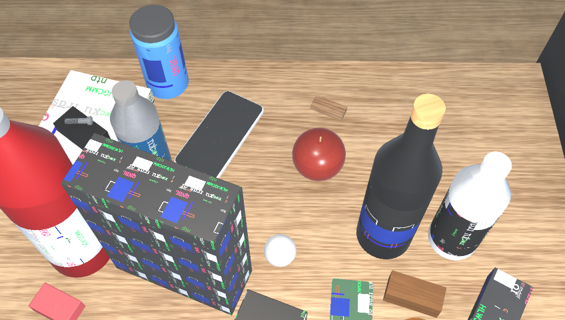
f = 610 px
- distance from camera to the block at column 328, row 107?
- 36.8 in
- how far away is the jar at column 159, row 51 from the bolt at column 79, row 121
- 5.8 in
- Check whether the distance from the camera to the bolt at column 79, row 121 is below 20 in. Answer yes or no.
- No
